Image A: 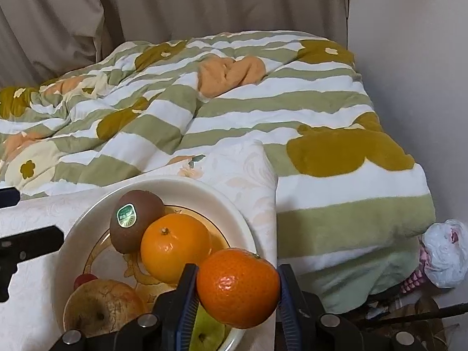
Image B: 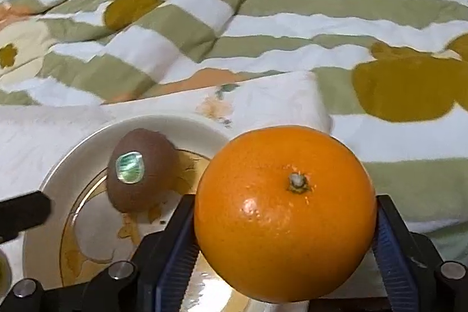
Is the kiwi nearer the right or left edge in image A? Left.
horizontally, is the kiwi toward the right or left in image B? Left.
